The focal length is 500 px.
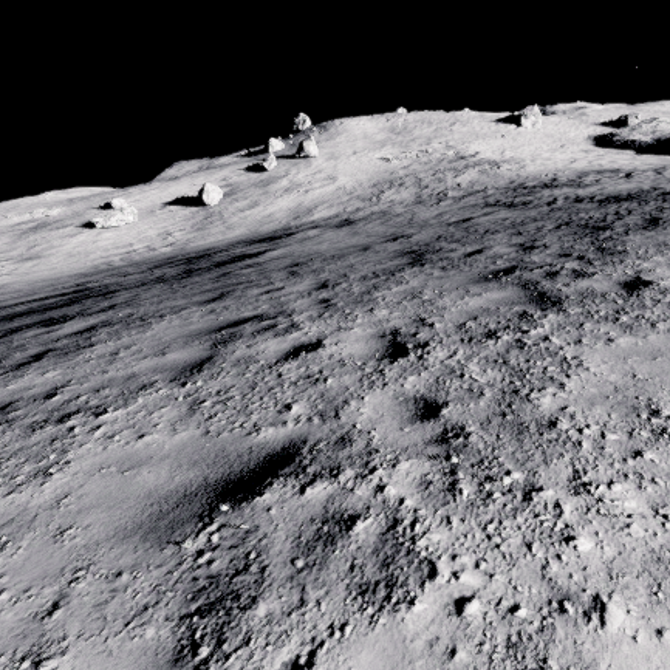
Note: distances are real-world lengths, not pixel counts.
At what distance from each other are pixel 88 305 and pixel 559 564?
11.8 meters

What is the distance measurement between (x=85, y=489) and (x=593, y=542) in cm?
294

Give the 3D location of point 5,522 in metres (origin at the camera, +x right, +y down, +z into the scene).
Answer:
(-1.99, 1.11, 3.03)

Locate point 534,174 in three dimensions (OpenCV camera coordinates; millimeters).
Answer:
(15025, -12282, 36920)

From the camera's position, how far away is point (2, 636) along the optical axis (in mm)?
2254

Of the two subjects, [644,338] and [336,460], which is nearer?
[336,460]

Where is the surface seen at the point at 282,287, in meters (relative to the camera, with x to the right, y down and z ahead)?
(-1.04, -0.98, 9.61)

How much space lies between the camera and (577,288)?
6274 millimetres

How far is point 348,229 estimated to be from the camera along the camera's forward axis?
23.3 m

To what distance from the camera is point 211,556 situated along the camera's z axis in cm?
257

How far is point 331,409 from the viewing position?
3.96 m

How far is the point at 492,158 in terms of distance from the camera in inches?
1980

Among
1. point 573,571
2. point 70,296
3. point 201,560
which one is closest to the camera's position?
point 573,571

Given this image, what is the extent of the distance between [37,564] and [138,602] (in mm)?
720

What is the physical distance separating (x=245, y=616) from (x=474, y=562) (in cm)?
104

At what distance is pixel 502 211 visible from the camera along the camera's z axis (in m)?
18.8

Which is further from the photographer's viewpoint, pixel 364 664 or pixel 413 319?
pixel 413 319

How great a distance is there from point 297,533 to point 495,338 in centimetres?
314

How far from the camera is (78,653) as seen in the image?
2.14 metres

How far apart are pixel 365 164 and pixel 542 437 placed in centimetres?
5524

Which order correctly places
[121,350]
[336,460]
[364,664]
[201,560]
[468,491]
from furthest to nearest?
1. [121,350]
2. [336,460]
3. [468,491]
4. [201,560]
5. [364,664]

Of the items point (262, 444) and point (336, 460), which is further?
point (262, 444)

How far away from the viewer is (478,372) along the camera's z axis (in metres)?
4.30
